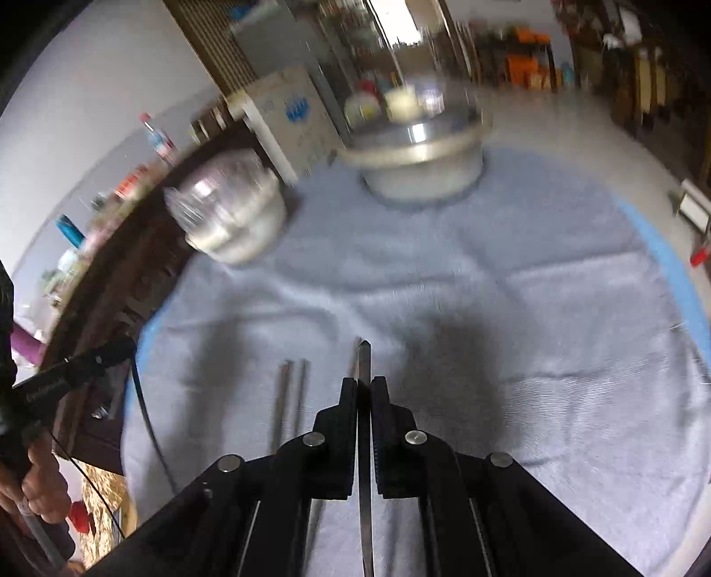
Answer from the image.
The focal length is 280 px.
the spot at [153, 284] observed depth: 465 millimeters
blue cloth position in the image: [534, 310]
